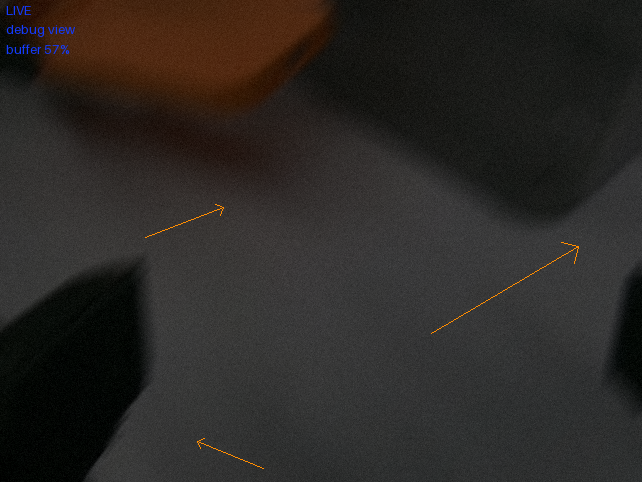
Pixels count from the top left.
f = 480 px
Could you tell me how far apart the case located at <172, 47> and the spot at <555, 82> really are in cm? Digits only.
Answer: 19.7
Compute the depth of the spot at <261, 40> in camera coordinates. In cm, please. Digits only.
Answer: 17.2
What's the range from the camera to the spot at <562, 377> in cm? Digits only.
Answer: 14.8
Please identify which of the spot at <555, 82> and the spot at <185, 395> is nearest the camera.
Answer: spot at <185, 395>
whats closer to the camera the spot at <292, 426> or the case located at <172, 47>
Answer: spot at <292, 426>
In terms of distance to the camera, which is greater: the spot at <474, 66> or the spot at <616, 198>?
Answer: spot at <474, 66>
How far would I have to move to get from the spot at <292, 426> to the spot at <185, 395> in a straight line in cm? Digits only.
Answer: 3.7
